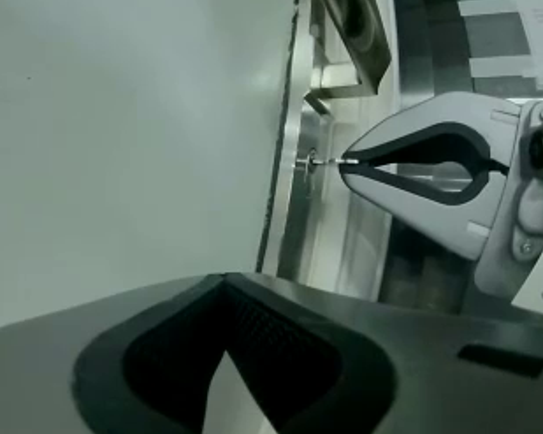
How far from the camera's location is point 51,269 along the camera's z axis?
2.89 inches

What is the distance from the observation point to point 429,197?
154 mm

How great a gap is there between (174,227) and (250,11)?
13.7 centimetres

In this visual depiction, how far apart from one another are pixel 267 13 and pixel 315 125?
9.1 cm

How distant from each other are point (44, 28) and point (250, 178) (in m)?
0.130

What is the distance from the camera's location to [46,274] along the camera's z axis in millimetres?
72

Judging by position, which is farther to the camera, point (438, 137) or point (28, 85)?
point (438, 137)

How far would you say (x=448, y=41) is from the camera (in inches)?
19.70

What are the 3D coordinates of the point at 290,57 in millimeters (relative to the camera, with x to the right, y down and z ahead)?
(18, -119, 178)

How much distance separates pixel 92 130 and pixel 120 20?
0.045 meters

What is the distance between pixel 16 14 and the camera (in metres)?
0.041

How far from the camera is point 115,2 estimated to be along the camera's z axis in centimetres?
6.6

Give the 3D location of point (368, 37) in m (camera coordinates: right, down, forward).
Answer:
(0.059, -0.096, 0.125)

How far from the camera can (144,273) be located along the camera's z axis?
0.354 ft

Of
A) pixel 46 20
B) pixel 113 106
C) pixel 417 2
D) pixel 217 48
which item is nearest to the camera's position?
pixel 46 20

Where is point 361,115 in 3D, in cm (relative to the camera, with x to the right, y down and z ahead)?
(9.1, -9.6, 24.5)

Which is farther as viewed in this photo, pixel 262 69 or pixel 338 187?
pixel 338 187

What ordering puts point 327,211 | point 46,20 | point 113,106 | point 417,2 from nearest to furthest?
point 46,20 < point 113,106 < point 327,211 < point 417,2

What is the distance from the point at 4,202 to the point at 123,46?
7.0cm

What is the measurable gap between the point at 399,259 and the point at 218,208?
1.519ft

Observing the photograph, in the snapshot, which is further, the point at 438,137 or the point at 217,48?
the point at 438,137

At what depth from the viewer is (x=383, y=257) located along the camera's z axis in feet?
1.062

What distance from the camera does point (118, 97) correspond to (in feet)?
0.261
